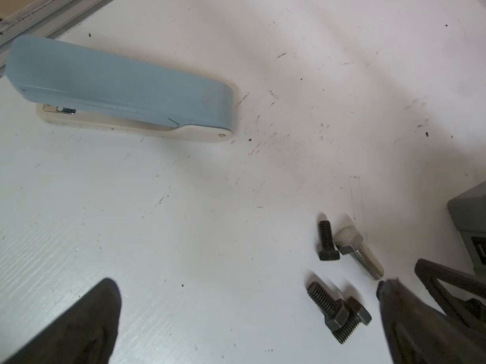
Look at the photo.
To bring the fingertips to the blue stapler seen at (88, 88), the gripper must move 10 cm left, 4 cm up and 11 cm forward.
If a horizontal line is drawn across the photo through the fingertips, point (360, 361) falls below it.
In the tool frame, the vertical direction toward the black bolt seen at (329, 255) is down.
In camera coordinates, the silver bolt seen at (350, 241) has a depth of 23 cm.
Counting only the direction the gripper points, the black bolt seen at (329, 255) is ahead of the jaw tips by 11 cm.
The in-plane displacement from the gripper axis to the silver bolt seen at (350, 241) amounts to 9 cm right and 9 cm down.
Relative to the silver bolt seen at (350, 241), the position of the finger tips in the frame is lower.
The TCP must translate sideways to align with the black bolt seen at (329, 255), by 7 cm right.
